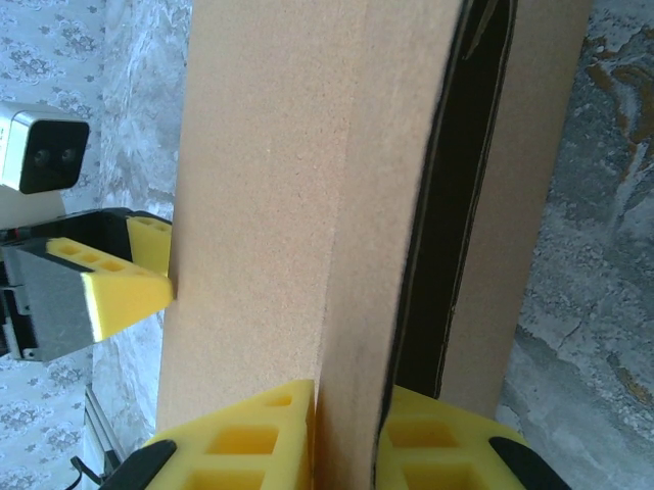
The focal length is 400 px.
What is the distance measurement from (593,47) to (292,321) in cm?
13.0

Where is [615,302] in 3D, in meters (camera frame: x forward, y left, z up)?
(0.107, -0.078, -0.016)

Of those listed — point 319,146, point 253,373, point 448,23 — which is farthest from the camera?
point 253,373

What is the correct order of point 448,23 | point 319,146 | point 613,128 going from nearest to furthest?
point 448,23 → point 613,128 → point 319,146

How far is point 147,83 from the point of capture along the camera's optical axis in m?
0.447

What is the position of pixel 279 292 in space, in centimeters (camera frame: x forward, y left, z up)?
(16.0, 2.0, -1.9)

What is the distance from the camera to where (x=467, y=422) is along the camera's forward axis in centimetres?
6.9

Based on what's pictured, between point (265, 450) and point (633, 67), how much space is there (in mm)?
129

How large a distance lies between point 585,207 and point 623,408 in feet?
0.182

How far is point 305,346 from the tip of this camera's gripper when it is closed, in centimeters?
5.3

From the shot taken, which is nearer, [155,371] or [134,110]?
[155,371]

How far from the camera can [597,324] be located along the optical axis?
4.36 inches

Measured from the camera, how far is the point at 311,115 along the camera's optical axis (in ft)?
0.483

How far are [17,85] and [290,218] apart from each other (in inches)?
27.87

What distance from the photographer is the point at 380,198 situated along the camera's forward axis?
2.66 inches

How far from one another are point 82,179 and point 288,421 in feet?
2.505

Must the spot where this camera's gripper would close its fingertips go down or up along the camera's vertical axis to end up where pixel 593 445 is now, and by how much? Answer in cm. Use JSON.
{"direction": "down", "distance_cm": 2.1}

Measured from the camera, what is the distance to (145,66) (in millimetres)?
455

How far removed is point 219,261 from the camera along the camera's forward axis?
0.196 metres

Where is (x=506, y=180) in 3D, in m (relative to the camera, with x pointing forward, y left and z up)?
(0.117, -0.052, 0.019)

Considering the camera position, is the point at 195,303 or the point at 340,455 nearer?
the point at 340,455

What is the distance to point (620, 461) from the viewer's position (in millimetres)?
106

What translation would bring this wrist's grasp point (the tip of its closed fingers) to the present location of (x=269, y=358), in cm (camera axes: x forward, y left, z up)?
(7.0, 2.5, -1.1)

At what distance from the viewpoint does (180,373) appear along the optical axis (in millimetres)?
231

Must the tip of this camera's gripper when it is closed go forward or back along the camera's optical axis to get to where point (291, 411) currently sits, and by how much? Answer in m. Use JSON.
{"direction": "back", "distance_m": 0.020}

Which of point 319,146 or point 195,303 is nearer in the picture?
point 319,146

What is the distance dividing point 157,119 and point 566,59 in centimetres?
39.8
